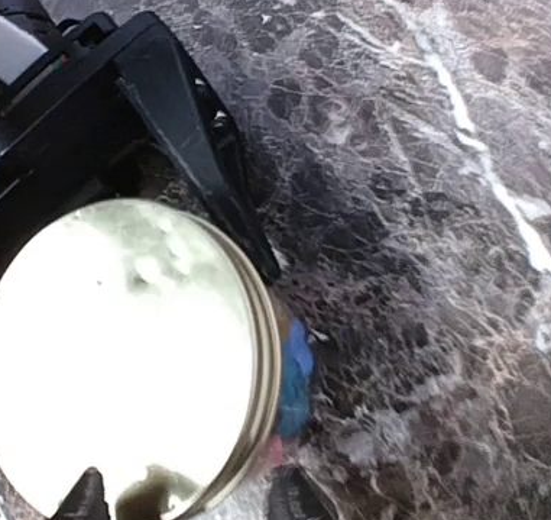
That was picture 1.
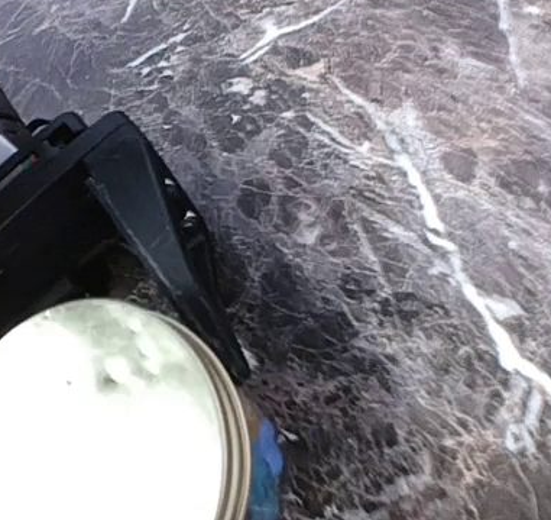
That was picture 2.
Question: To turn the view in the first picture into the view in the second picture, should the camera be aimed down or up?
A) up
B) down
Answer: A

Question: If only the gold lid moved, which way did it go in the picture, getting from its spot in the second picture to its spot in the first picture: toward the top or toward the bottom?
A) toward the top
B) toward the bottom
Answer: A

